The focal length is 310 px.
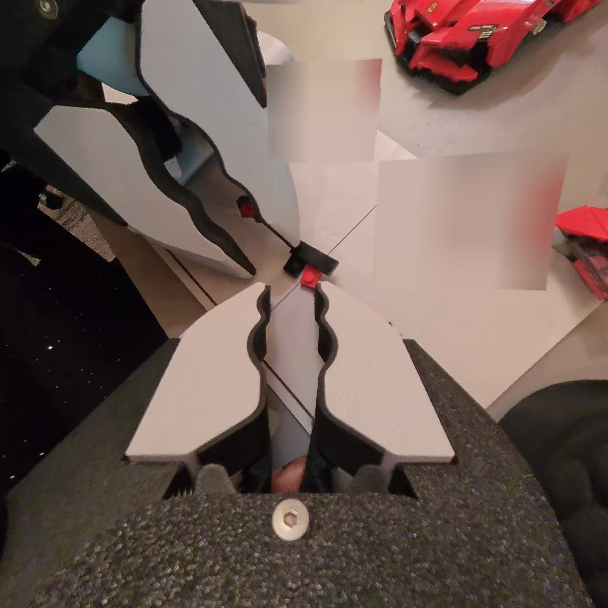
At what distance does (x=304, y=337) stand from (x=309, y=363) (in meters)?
0.012

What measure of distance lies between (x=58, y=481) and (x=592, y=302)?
0.572ft

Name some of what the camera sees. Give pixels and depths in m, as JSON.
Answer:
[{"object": "red lego racing car", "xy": [494, 2], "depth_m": 0.128}]

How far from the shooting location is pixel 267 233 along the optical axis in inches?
6.31

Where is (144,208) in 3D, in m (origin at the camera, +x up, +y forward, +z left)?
(0.037, 0.120, 0.063)

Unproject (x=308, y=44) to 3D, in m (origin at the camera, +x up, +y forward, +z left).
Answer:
(0.148, 0.178, -0.002)

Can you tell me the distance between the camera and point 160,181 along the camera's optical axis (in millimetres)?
120

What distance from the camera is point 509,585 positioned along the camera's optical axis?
4.4 centimetres

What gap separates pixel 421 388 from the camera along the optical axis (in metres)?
0.079

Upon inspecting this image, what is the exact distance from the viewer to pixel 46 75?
3.81 inches

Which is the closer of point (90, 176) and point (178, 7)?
point (178, 7)

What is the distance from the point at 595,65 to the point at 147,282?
23.8cm

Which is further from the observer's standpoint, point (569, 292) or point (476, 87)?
point (476, 87)

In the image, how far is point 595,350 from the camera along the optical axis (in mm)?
119

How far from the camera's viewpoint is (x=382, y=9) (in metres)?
0.171

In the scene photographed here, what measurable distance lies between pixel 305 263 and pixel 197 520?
4.54 inches

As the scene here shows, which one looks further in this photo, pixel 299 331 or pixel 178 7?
pixel 299 331

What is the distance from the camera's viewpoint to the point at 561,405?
0.109m
